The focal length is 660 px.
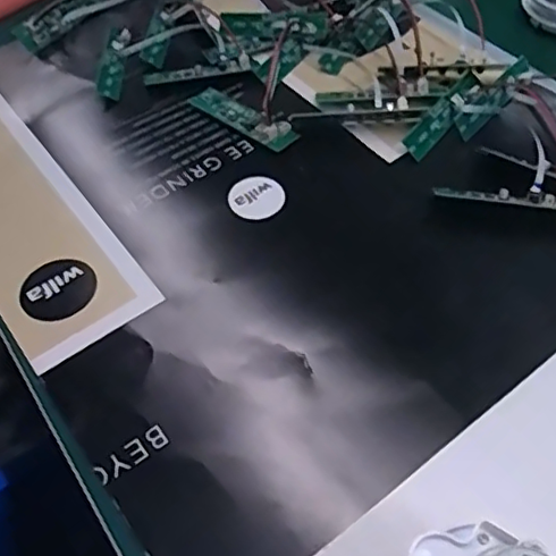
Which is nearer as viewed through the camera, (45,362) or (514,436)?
(514,436)

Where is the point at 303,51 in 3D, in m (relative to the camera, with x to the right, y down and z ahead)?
(0.019, -0.168, 0.488)

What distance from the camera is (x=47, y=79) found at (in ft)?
1.660

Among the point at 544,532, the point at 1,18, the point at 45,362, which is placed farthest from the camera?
the point at 1,18

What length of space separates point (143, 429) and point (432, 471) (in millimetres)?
134

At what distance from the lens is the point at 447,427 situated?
0.991ft

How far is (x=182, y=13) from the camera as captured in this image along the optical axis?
1.666ft

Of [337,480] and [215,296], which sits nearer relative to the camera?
[337,480]

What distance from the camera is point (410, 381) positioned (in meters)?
0.318

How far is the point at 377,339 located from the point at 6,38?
39.2 centimetres

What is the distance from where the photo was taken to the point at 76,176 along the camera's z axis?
1.387 ft

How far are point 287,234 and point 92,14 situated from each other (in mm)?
280

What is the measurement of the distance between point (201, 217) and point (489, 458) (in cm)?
21.1

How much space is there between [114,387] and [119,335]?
3.2 centimetres

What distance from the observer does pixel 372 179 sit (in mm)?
406

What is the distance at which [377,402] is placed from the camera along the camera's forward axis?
31.2 centimetres

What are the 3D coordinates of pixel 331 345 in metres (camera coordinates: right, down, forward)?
(0.027, 0.034, 0.332)

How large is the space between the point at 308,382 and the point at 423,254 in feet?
0.341

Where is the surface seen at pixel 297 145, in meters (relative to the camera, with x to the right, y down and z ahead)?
(0.013, -0.085, 0.424)

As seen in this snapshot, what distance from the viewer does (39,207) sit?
1.309 feet

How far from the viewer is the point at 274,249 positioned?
1.230 ft

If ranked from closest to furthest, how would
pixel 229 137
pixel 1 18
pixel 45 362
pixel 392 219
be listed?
pixel 45 362 → pixel 392 219 → pixel 229 137 → pixel 1 18

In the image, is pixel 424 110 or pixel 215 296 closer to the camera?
pixel 215 296
